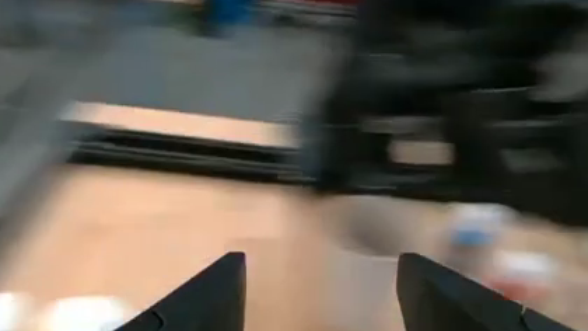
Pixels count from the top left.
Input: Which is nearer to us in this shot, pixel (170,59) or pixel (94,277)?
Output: pixel (94,277)
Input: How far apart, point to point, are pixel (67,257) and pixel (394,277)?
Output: 329 mm
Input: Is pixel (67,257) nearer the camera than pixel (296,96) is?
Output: yes
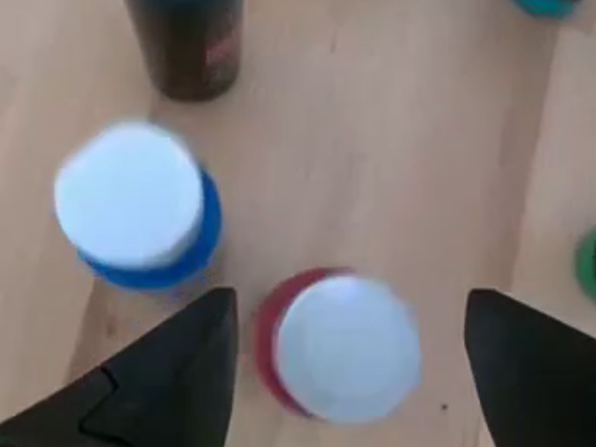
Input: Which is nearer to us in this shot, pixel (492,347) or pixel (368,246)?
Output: pixel (492,347)
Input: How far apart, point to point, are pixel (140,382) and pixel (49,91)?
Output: 167 mm
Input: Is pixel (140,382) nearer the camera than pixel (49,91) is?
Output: yes
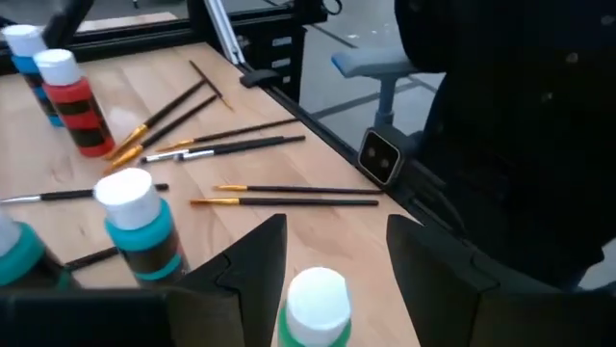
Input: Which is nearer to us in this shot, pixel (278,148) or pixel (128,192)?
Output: pixel (128,192)
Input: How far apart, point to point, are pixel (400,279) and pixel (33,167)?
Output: 361 mm
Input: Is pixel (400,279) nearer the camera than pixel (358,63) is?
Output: yes
